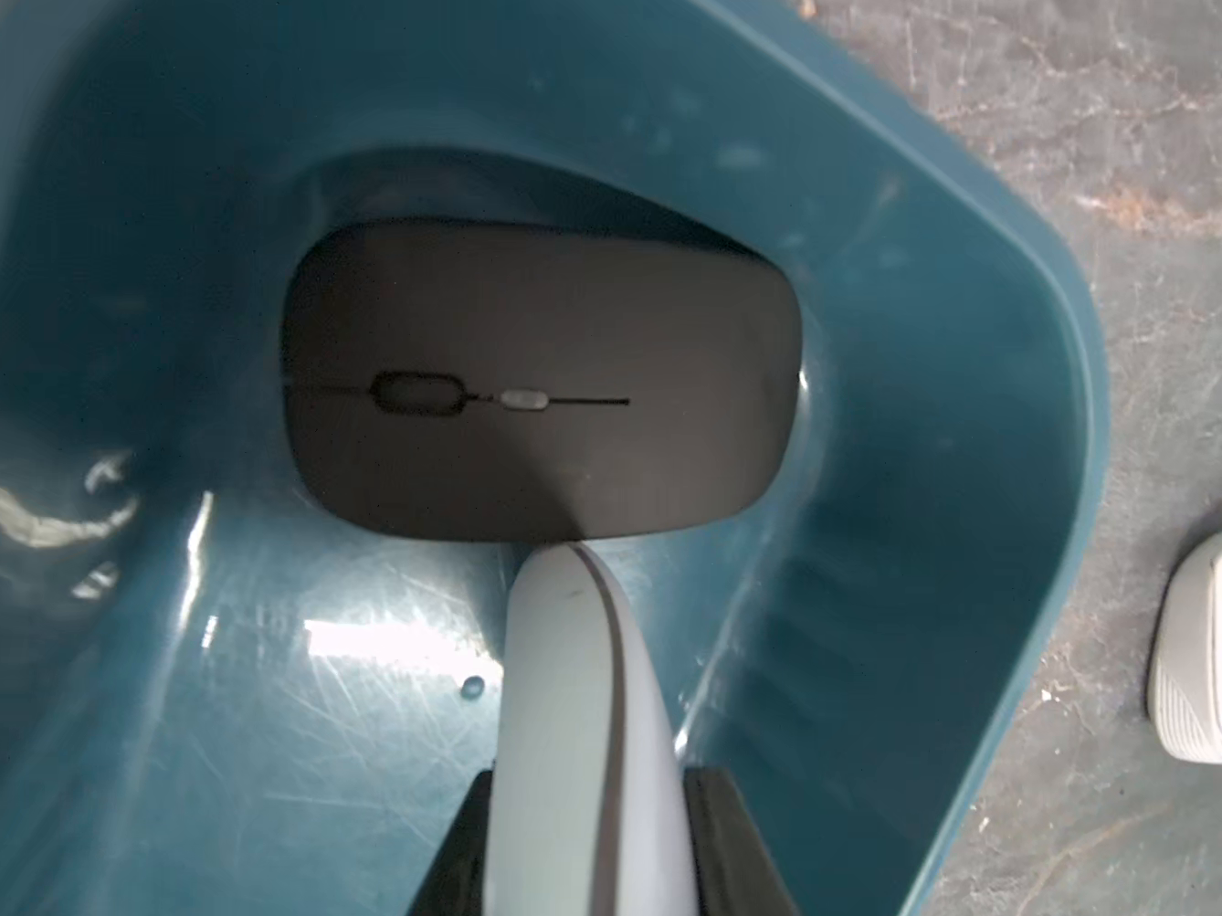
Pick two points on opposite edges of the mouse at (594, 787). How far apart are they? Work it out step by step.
Physical size ≈ 2.3 cm
Edge pixels: (491, 790), (683, 785)
Size in pixels = √((683 − 491)² + (790 − 785)²) = 192 px
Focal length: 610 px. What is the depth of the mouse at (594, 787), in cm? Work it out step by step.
Distance = focal length × physical size / size in pixels = 610 × 2.3 / 192 = 7.3 cm
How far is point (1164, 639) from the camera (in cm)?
24.9
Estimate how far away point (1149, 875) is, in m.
0.31
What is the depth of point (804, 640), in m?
0.16
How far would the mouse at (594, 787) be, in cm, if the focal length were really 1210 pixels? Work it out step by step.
Distance = focal length × physical size / size in pixels = 1210 × 2.3 / 192 = 14.5 cm
